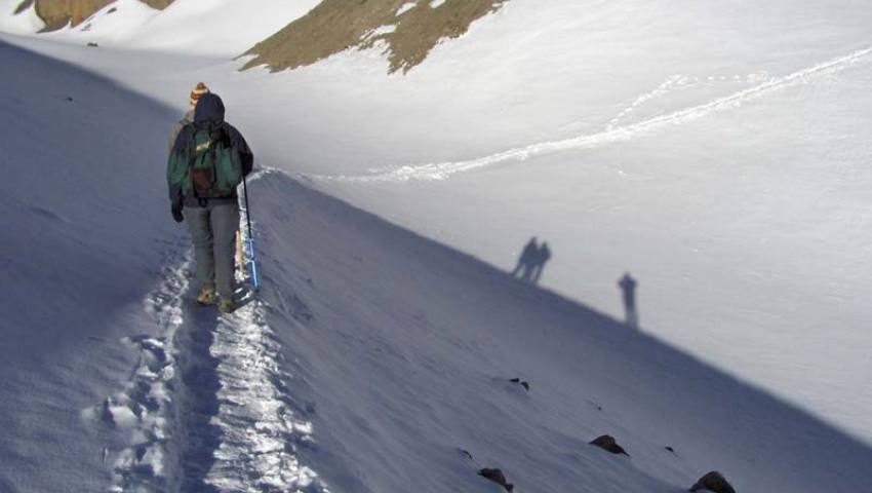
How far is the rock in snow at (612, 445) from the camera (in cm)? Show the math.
Endpoints: (592, 439), (630, 455)
Actual size ≈ 36.2 cm
Size in pixels = √((630 − 592)² + (455 − 439)²) = 41 px
Focal length ≈ 840 px
Depth = focal length × actual size ÷ size in pixels = 840 × 36.2 ÷ 41 = 741.7 cm
